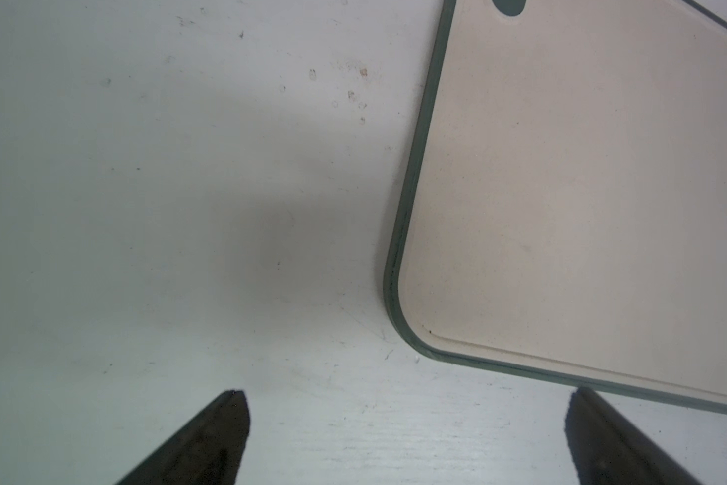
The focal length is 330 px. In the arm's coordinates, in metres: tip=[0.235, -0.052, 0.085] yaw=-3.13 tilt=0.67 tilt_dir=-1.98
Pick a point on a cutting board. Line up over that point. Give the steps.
Cutting board: at (617, 243)
Going straight down, the gripper lands at: (364, 342)
Offset right in the picture: about 0.165 m
Offset up in the picture: about 0.049 m
Picture right, in the arm's axes = (cos(yaw), sin(yaw)) = (cos(-3.13), sin(-3.13)) = (-1.000, -0.012)
Picture up, in the arm's axes = (-sin(yaw), cos(yaw)) = (0.012, -1.000)
Move = offset right * picture right + offset up * picture up = 0.165 * (-1.000, -0.012) + 0.049 * (0.012, -1.000) = (-0.164, -0.051) m
Goal = tip + move = (0.235, -0.052) + (-0.164, -0.051) = (0.071, -0.103) m
Length of the move = sqrt((-0.164)^2 + (-0.051)^2) = 0.172 m
Lined up to begin with (within 0.02 m)? 0.172 >= 0.02, so no
